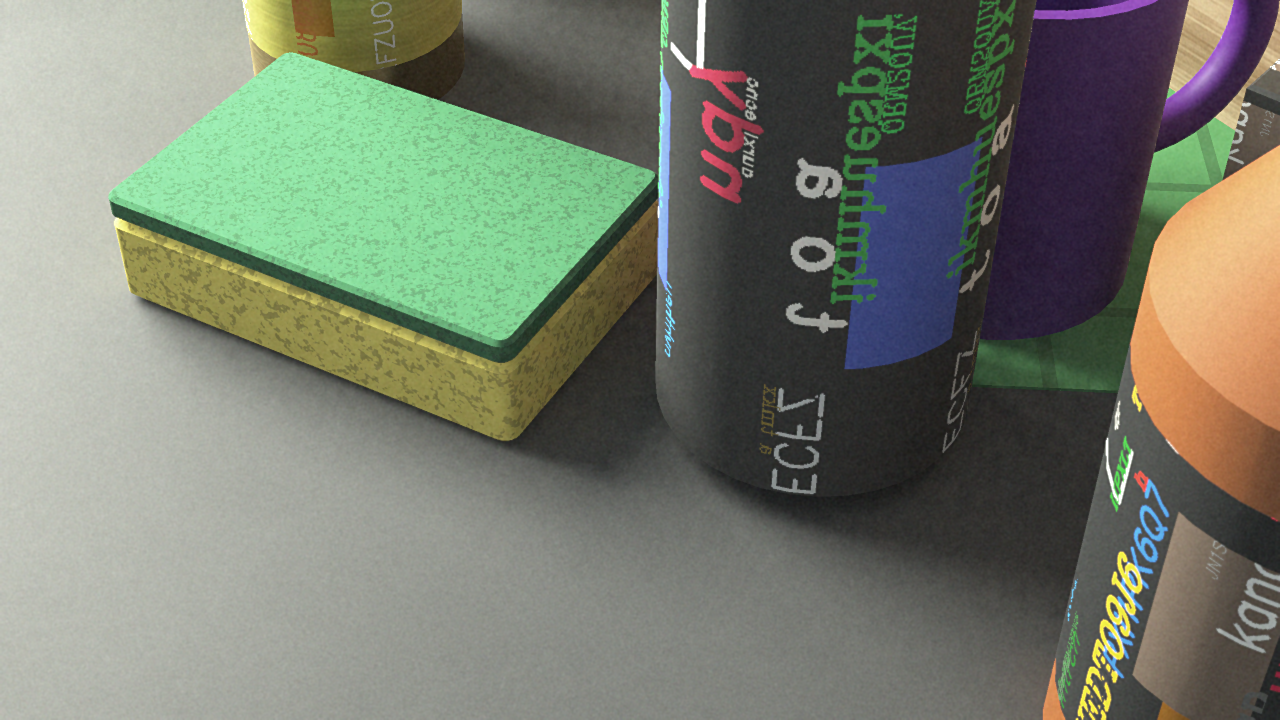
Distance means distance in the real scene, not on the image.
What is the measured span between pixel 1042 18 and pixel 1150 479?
11.7 cm

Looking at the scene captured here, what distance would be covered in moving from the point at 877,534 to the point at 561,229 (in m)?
0.09

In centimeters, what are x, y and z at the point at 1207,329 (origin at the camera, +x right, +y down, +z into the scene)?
(7.5, -0.4, 25.1)

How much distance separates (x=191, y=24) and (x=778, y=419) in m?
0.23

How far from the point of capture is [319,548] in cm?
36.1

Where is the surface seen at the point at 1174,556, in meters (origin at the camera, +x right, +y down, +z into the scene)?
(0.075, 0.028, 0.268)

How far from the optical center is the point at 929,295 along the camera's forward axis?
335 mm

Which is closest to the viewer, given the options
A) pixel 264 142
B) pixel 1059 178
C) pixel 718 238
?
pixel 718 238

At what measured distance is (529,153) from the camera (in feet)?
1.34

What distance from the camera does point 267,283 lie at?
1.272 feet

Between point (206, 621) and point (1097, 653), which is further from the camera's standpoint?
point (206, 621)

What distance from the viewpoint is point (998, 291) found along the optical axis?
39.7 cm

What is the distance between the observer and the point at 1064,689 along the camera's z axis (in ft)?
1.03

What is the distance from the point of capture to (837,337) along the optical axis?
33.6 cm

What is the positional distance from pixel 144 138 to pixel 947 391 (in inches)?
8.43

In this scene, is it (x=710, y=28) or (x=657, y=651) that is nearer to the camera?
(x=710, y=28)

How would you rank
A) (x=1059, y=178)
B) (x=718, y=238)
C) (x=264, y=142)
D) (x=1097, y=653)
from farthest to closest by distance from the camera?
(x=264, y=142), (x=1059, y=178), (x=718, y=238), (x=1097, y=653)

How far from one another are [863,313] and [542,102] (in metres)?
0.16

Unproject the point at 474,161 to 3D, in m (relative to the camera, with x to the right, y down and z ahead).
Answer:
(-0.035, -0.043, 0.407)

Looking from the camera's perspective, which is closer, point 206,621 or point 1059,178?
point 206,621

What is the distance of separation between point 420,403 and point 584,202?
5.4 cm

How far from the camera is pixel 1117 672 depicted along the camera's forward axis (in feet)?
0.95

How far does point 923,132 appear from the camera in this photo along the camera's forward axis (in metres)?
0.31
